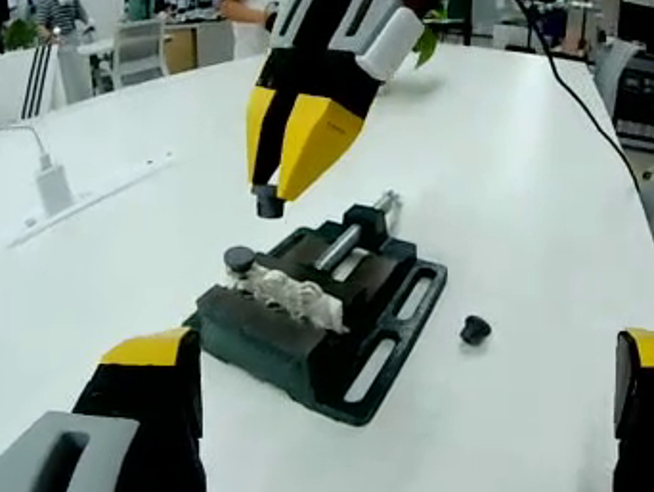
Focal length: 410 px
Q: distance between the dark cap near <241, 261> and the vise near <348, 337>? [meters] 0.076 m
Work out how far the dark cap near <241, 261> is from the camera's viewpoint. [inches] 9.0 in
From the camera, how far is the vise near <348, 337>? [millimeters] 237 mm
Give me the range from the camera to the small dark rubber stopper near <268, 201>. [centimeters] 18.7 cm
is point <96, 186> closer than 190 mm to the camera no
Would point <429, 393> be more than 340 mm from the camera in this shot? no
